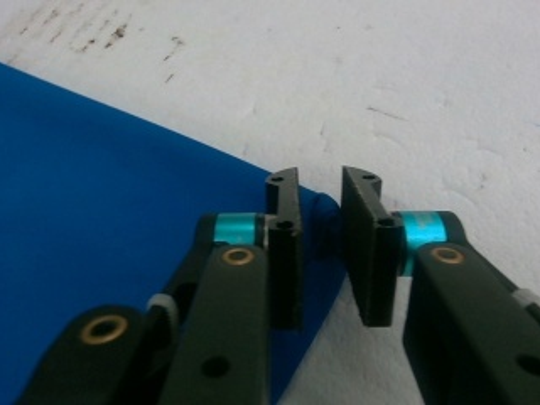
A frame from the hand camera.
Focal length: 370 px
Between the point at (x=318, y=105) and the point at (x=493, y=245), which is at greater depth? Format: JSON
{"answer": "point at (x=318, y=105)"}

Which of the two, the point at (x=373, y=135) or the point at (x=237, y=63), is further from the camera? Format: JSON
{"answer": "point at (x=237, y=63)"}

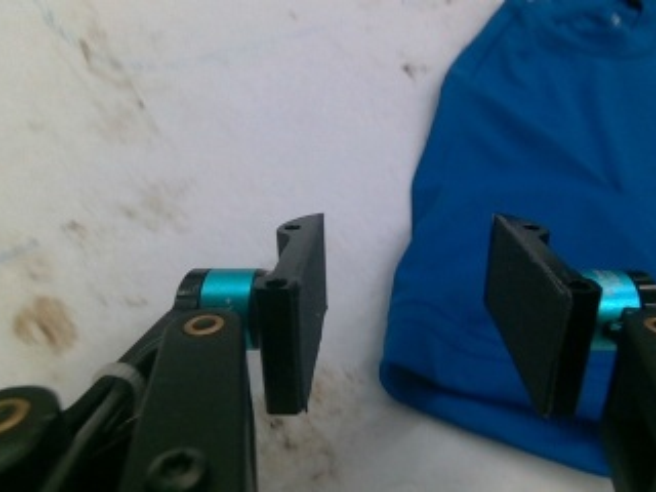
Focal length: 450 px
Between the point at (x=99, y=25) and the point at (x=620, y=54), which is at greater depth? Format: JSON
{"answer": "point at (x=620, y=54)"}

Which of the two, the point at (x=326, y=374) or the point at (x=132, y=132), is further from the camera? Format: JSON
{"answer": "point at (x=132, y=132)"}

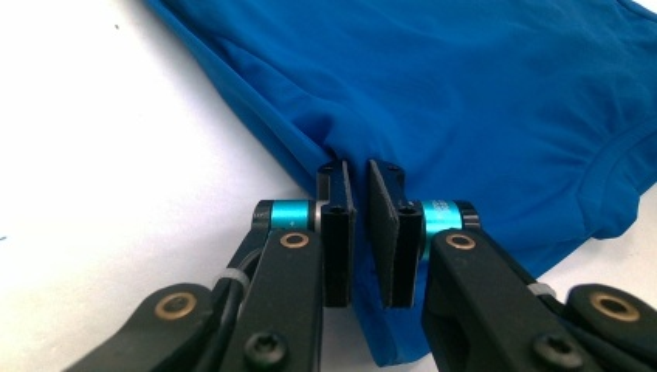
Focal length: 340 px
Between the point at (x=307, y=79) and the point at (x=329, y=261), which is at greater depth? Format: JSON
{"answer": "point at (x=307, y=79)"}

Which of the two, the point at (x=222, y=188) or the point at (x=434, y=62), is further from the camera? Format: JSON
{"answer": "point at (x=434, y=62)"}

